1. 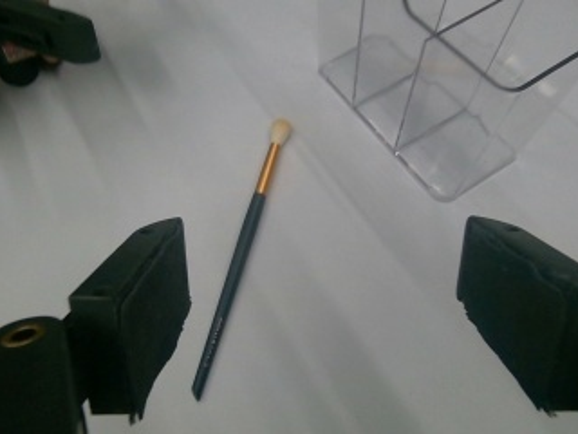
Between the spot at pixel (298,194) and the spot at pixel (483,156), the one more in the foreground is the spot at pixel (483,156).
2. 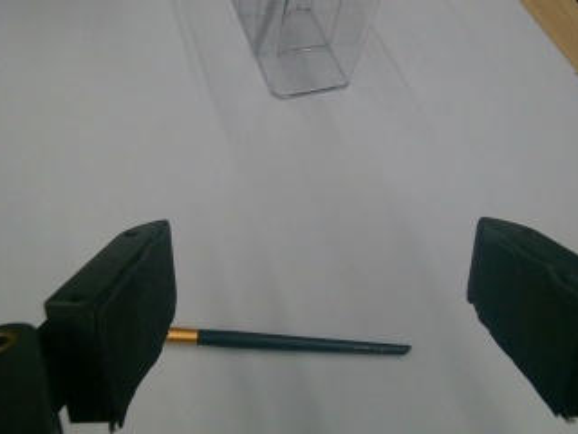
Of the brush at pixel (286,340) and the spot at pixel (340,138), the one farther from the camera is the spot at pixel (340,138).
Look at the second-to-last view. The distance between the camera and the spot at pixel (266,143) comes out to 24 cm.
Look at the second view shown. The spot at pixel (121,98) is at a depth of 25 cm.
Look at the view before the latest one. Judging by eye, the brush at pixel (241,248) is 21 cm from the camera.
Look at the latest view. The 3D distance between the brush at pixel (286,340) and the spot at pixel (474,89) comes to 24 cm.
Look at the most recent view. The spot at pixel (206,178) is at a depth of 24 cm.
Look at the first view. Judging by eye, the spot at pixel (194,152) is 24 cm from the camera.
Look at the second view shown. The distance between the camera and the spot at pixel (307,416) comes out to 19 cm.
